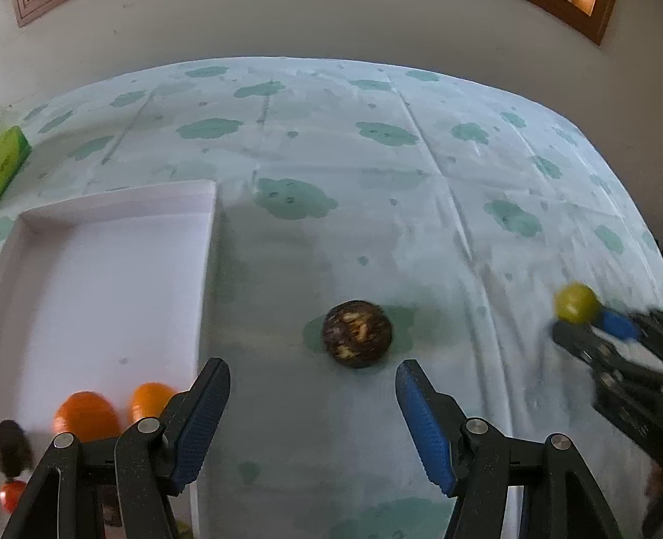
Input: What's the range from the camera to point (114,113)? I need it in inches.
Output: Its depth is about 12.3in.
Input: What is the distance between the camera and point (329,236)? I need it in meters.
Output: Roughly 0.223m from the viewpoint.
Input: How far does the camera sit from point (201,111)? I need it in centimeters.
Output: 30.9cm.
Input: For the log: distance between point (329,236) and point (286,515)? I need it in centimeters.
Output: It's about 18.2cm.
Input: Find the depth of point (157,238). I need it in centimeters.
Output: Close to 20.4cm.
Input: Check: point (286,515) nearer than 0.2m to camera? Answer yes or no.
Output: Yes.
